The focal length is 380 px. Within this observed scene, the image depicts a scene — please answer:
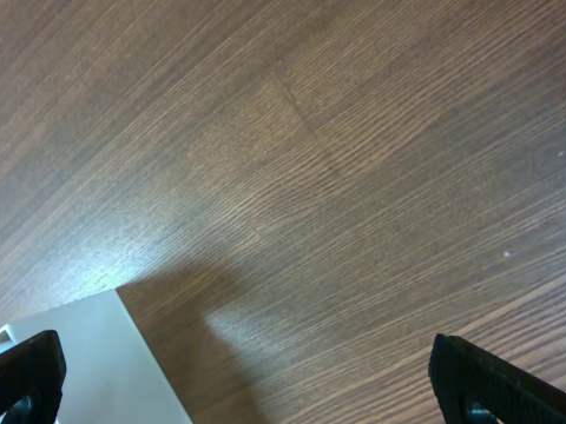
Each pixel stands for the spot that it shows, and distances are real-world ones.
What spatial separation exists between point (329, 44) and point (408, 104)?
0.070m

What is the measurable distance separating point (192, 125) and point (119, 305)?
0.167 meters

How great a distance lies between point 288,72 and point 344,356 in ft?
0.690

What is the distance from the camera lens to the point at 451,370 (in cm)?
9.0

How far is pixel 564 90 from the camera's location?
0.785 feet

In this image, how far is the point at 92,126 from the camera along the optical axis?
327 mm

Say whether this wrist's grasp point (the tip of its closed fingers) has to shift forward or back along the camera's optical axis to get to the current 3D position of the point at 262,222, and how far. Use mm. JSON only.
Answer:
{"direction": "forward", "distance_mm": 196}

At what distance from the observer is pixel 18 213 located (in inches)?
13.93

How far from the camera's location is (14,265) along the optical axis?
1.174ft

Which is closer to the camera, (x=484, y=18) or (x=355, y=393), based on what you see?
(x=484, y=18)

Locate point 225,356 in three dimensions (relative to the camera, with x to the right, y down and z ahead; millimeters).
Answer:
(-46, 115, 302)

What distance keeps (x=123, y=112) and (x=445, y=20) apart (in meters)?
0.254

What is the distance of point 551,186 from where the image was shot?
0.243 meters

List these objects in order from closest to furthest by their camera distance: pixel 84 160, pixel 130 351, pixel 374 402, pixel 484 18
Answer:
pixel 484 18, pixel 374 402, pixel 130 351, pixel 84 160

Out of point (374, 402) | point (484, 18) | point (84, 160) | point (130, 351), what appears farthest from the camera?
point (84, 160)

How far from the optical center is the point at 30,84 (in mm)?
345

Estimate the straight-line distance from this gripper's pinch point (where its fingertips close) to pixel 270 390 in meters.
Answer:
0.224

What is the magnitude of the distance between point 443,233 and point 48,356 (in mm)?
237

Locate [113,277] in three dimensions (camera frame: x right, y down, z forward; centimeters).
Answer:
(-14.9, 5.8, 32.7)

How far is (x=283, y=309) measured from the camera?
288 mm

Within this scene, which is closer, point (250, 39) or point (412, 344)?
point (412, 344)

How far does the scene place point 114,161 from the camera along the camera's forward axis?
323mm

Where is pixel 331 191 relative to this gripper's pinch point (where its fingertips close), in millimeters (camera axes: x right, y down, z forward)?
(41, -49, 182)

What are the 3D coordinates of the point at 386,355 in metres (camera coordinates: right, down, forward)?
(0.071, 0.100, 0.271)

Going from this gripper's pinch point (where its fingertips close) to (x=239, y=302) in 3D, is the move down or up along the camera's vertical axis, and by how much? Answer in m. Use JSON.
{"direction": "down", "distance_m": 0.036}

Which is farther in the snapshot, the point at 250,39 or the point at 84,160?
the point at 84,160

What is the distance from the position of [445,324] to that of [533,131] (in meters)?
0.134
